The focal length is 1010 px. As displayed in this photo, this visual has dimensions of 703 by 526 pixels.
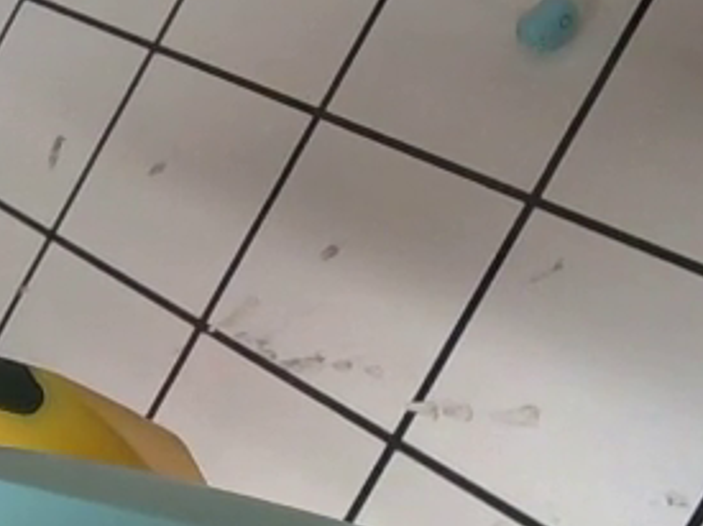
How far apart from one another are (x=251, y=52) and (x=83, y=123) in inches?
3.64

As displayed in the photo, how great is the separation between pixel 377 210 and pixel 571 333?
90 mm

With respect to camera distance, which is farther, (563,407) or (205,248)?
(205,248)

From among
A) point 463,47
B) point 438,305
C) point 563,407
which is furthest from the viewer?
point 463,47

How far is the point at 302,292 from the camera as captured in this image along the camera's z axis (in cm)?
40.3

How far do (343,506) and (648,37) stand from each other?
199 mm

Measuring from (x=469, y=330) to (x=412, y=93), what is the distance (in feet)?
0.331

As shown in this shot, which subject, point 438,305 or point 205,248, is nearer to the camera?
point 438,305

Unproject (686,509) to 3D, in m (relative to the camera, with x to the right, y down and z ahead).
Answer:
(0.104, 0.078, 0.325)

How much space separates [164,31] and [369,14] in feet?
0.339

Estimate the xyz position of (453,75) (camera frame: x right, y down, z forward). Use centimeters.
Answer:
(3.8, -7.2, 40.6)

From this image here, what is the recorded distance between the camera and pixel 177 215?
0.439 meters

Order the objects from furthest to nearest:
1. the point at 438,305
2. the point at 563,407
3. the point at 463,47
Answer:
the point at 463,47 > the point at 438,305 > the point at 563,407

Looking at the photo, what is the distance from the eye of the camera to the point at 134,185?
0.454 metres

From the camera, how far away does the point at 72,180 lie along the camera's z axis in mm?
470

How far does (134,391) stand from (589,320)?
0.187m

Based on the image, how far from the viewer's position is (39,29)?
1.669ft

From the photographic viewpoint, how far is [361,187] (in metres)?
0.407

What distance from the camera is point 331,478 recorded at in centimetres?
37.5

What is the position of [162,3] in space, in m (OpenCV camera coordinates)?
(-0.090, -0.122, 0.480)

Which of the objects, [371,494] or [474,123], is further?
[474,123]

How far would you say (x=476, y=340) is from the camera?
1.211 feet

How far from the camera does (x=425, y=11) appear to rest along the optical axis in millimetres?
420
